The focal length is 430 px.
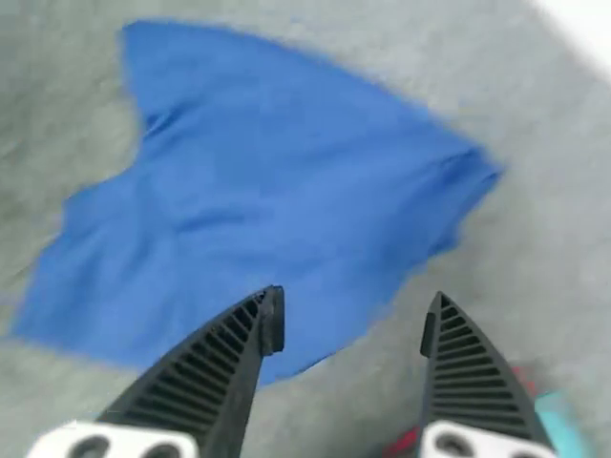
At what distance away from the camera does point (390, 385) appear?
301mm

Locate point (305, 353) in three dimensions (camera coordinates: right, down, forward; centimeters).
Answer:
(-0.6, 8.3, 28.7)

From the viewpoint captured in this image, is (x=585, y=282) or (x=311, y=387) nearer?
(x=311, y=387)

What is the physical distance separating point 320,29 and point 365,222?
129 mm

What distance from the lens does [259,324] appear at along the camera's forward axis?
0.119m

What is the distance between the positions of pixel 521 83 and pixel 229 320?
0.961 ft

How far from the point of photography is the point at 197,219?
0.268 metres

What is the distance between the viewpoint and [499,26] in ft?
1.010

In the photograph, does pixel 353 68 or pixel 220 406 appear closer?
pixel 220 406

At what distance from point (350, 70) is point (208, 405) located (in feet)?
0.814

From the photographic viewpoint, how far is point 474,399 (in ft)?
0.278

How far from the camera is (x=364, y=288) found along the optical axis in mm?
294

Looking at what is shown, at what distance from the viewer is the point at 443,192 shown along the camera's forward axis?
0.301 m

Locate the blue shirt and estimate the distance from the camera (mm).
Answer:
(267,181), 276 mm

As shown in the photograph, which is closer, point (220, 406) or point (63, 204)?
point (220, 406)

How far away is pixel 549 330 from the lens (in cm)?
32.6

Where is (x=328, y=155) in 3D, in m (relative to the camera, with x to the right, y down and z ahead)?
(0.009, -0.049, 0.284)

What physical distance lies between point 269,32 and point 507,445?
26.3cm
